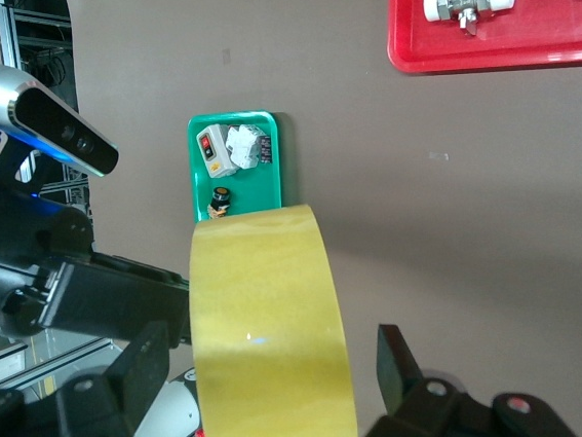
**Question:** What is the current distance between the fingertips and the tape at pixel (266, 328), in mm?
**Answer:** 36 mm.

